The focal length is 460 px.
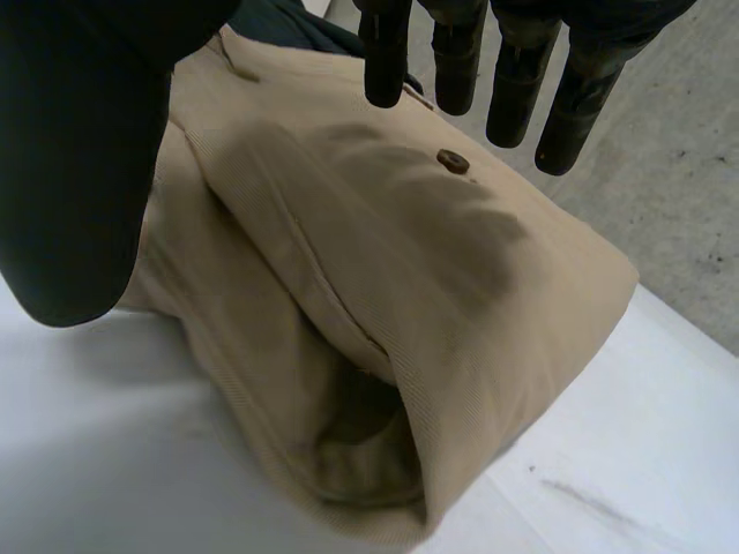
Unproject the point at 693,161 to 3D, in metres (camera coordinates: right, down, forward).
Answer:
(0.397, -0.136, 0.545)

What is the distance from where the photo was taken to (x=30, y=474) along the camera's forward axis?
0.093 m

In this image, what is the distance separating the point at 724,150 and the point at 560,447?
0.532m

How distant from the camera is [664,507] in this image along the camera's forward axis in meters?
0.185

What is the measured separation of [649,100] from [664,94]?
1.7cm

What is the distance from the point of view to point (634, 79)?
0.579 m

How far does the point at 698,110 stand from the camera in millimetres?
540

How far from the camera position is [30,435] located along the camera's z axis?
99 millimetres

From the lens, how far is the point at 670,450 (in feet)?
0.747

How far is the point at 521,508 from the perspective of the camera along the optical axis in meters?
0.142

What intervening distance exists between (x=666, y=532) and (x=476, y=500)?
0.309 feet

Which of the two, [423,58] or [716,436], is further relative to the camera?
[423,58]

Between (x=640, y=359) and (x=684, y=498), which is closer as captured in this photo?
(x=684, y=498)

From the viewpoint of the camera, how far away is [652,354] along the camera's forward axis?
34.5 cm

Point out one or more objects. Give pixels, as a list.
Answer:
- button (453, 162)

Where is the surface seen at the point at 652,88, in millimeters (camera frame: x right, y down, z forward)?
(362, -233, 567)

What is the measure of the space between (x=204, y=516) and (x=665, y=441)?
23.7 centimetres

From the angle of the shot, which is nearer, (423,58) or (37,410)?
(37,410)
